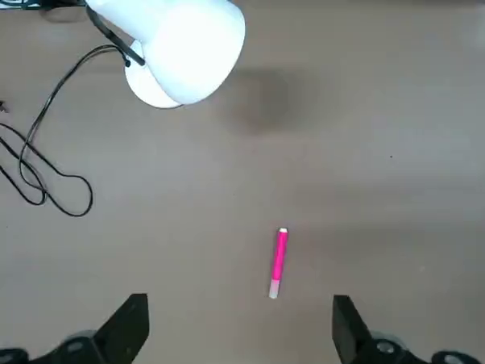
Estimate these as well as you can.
The forward distance from the fingertips along the approach axis to the pink marker located at <278, 262> is 413 mm.
